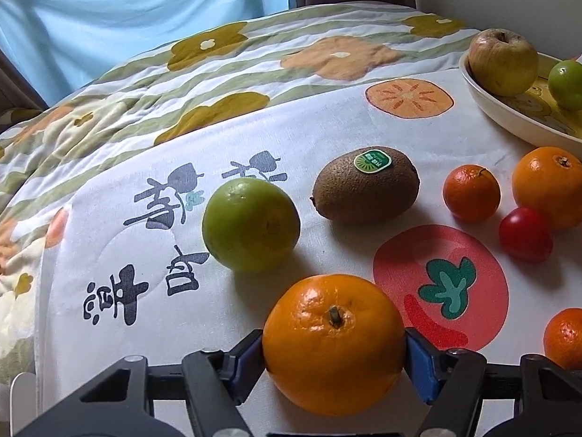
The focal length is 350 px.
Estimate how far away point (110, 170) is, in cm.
28.0
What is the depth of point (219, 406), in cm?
7.2
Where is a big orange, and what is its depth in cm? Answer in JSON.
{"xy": [334, 343], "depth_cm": 11.8}
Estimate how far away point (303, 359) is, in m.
0.12
